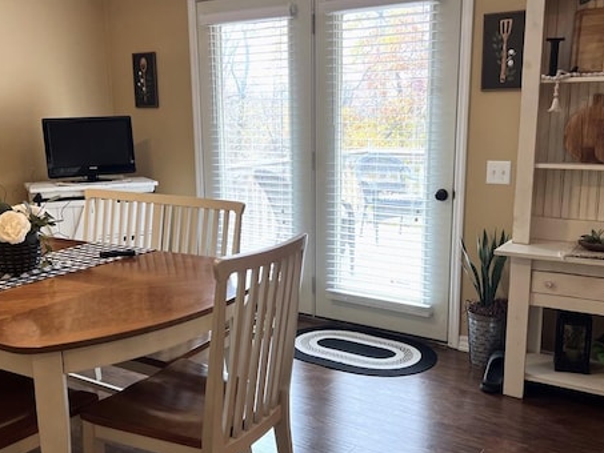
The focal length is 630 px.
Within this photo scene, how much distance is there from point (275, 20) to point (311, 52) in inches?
13.2

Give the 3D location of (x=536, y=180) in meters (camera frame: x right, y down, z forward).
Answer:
(1.16, -0.23, 3.14)

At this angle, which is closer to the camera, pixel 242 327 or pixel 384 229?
pixel 242 327

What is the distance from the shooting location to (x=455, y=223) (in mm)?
3484

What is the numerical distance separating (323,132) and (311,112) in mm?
148

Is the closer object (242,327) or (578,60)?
(242,327)

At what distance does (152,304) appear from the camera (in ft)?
6.04

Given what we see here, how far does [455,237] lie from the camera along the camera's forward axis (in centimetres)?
349

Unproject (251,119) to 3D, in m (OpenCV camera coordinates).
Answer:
(-0.33, -0.70, 4.16)

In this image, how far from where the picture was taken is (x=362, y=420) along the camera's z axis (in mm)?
2770

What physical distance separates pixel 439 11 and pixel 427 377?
1913 millimetres

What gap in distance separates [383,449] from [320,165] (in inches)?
74.0

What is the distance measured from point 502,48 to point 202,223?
1.76m

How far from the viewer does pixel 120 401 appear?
1.88 metres

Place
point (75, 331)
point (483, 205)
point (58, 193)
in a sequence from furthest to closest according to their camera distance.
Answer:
point (58, 193)
point (483, 205)
point (75, 331)

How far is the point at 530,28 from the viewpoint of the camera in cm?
284

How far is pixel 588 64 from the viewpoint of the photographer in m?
2.93

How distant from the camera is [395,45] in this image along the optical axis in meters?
3.52

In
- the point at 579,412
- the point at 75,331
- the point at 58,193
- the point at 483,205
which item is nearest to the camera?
the point at 75,331

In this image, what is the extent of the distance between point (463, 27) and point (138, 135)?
2.55 m

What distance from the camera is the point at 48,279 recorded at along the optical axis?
2.12m

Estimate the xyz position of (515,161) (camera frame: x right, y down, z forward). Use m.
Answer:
(1.10, -0.33, 3.28)

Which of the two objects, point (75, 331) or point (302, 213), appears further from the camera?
point (302, 213)
